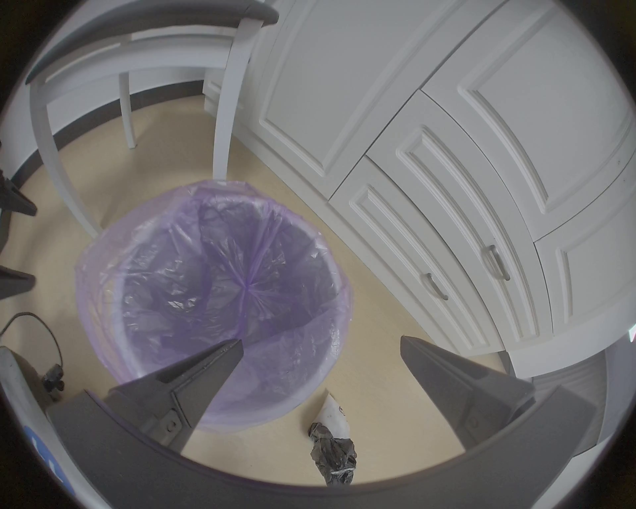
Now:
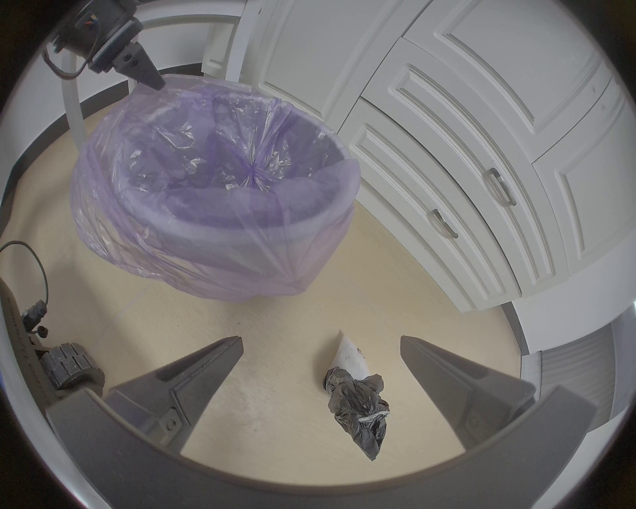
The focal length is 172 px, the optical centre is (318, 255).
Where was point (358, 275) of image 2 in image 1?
[347, 335]
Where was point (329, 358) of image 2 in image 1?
[314, 412]
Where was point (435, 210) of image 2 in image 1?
[429, 274]
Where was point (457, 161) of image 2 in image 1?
[457, 234]
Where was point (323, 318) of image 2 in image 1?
hidden
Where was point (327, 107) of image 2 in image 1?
[329, 158]
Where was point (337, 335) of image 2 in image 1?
[322, 393]
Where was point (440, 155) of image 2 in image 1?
[441, 227]
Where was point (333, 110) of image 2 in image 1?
[335, 164]
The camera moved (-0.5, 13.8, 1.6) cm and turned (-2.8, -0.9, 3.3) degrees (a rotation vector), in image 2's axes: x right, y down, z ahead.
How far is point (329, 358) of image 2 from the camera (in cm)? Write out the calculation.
Match in image 1: (314, 412)
Lens distortion: too large to triangulate
Estimated depth ~ 30.9 cm
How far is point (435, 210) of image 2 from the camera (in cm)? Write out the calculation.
Match in image 1: (429, 274)
Lens distortion: too large to triangulate
Estimated depth ~ 40.4 cm
